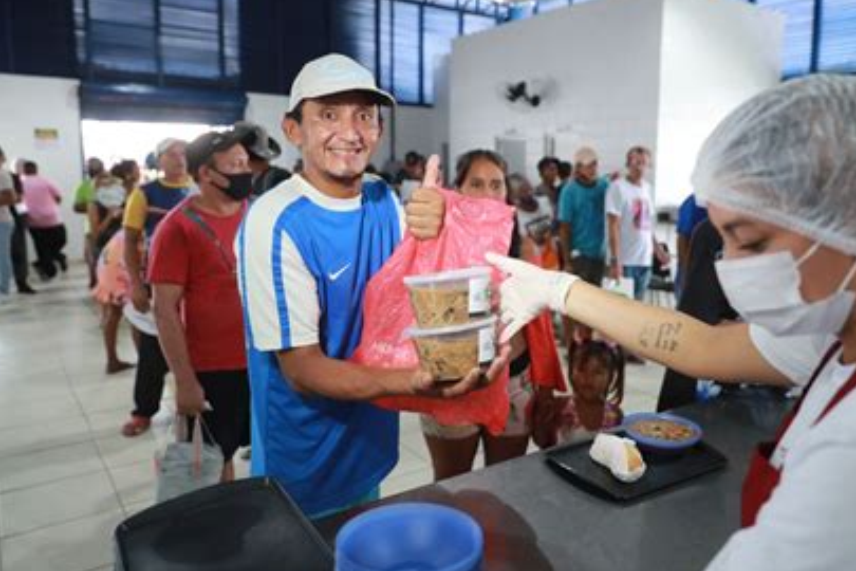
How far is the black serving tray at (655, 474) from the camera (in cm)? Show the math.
Endpoints: (545, 462), (726, 465)
Physical size ≈ 35.3 cm
Apparent size = √((726 − 545)² + (465 − 462)²) = 181 px
Focal length ≈ 610 px
Depth = focal length × physical size ÷ apparent size = 610 × 35.3 ÷ 181 = 119.0 cm
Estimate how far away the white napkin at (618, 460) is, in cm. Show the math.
Endpoints: (594, 436), (643, 474)
Physical size ≈ 11.8 cm
Apparent size = √((643 − 594)² + (474 − 436)²) = 62 px
Depth = focal length × physical size ÷ apparent size = 610 × 11.8 ÷ 62 = 116.1 cm
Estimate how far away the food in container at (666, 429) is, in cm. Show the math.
Endpoints: (620, 430), (702, 433)
Physical size ≈ 17.4 cm
Apparent size = √((702 − 620)² + (433 − 430)²) = 82 px
Depth = focal length × physical size ÷ apparent size = 610 × 17.4 ÷ 82 = 129.4 cm
